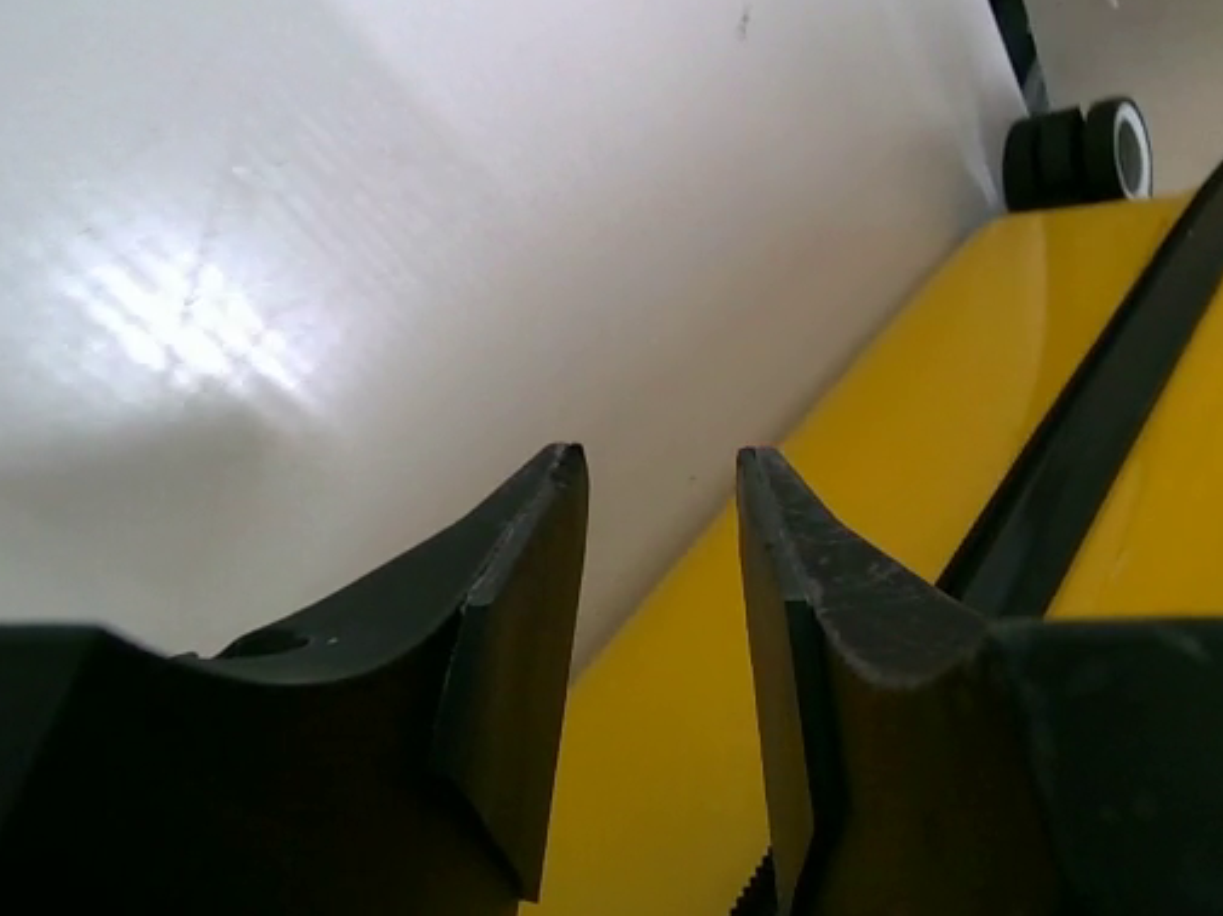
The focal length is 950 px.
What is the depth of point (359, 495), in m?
0.185
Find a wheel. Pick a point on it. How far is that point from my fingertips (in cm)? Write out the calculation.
Where the fingertips would meet: pixel (657, 461), depth ~ 14.9 cm
Wheel: pixel (1066, 156), depth ~ 38.7 cm
Ahead = object depth - fingertip depth = 38.7 - 14.9 = 23.8 cm
Right of the fingertips ~ 15.9 cm
Down from the fingertips ~ -9.9 cm
Distance = sqrt(ahead**2 + right**2 + down**2) = sqrt(23.8**2 + 15.9**2 + (-9.9)**2) = 30.3 cm
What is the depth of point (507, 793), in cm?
9.4
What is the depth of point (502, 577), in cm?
9.2
